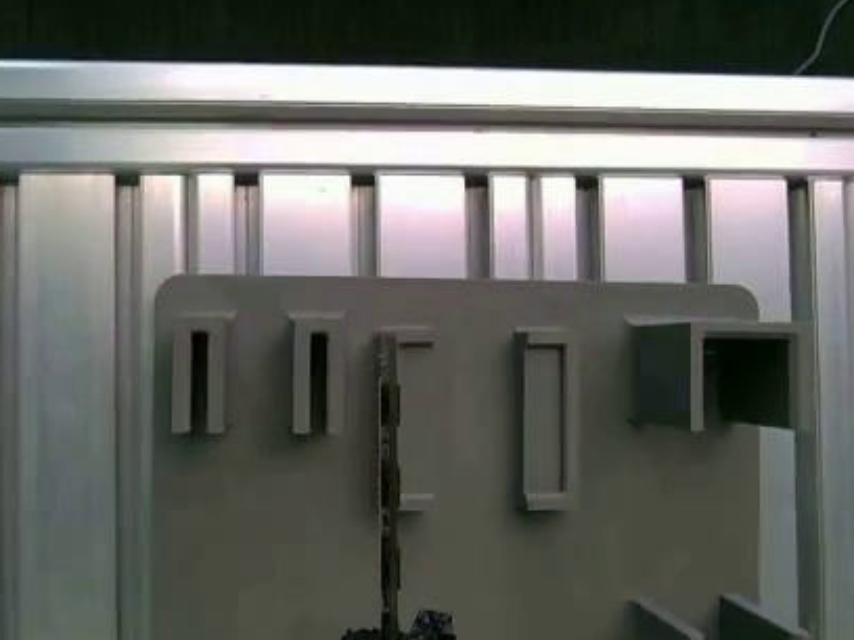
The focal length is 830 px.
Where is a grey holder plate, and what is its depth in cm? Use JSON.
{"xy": [582, 538], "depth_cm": 27.8}
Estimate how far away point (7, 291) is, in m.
0.272
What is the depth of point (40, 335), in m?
0.271
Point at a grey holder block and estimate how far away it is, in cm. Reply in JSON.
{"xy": [754, 373], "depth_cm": 26.5}
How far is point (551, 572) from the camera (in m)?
0.277
